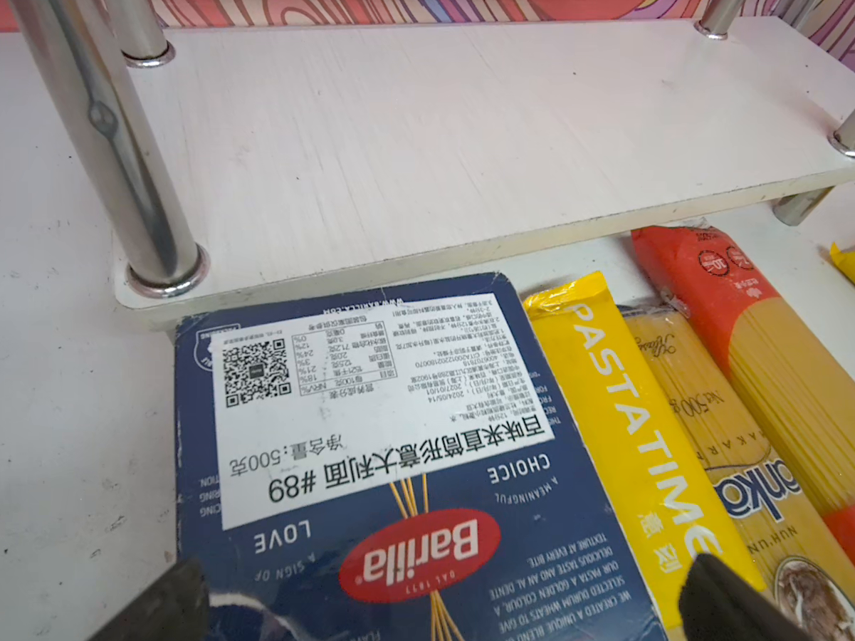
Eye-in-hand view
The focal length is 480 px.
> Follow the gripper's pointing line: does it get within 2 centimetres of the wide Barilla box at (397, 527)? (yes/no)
No
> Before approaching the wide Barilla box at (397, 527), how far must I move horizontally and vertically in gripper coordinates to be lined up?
14 millimetres left; 37 millimetres down
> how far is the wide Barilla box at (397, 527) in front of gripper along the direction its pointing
About 45 millimetres
